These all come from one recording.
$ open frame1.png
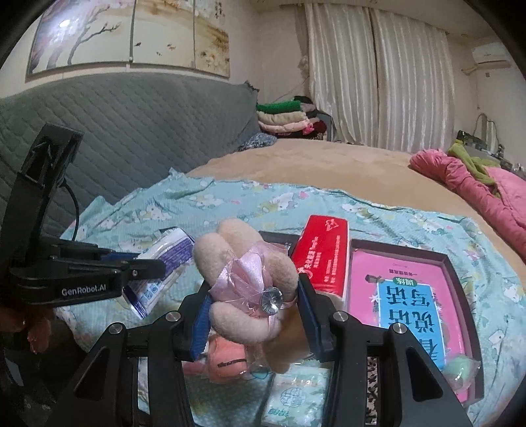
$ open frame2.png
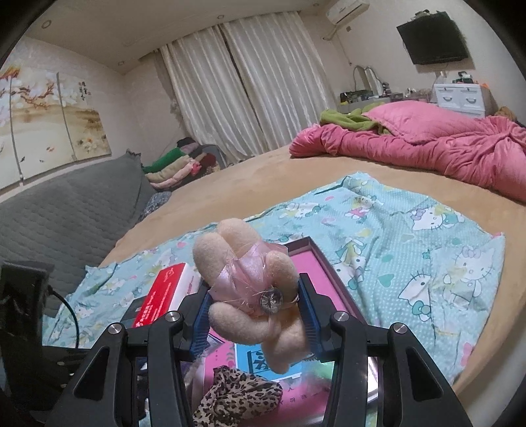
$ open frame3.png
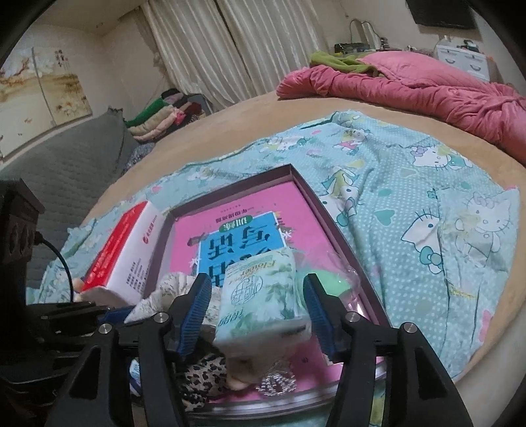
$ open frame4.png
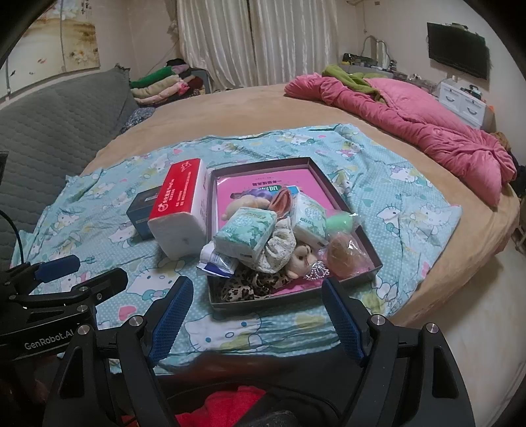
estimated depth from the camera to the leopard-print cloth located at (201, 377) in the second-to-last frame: 119 millimetres
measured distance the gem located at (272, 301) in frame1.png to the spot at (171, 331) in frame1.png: 52 millimetres
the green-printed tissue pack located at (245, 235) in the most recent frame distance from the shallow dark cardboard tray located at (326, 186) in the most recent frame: 233 millimetres
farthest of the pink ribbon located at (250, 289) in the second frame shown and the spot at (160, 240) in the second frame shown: The spot at (160, 240) in the second frame shown
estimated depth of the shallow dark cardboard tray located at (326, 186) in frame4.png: 377 millimetres
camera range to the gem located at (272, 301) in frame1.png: 98 millimetres
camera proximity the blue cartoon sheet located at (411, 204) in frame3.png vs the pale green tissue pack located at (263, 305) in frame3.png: The pale green tissue pack
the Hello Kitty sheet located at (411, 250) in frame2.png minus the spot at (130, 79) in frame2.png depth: -1767 millimetres
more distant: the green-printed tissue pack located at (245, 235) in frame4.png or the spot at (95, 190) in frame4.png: The spot at (95, 190) in frame4.png
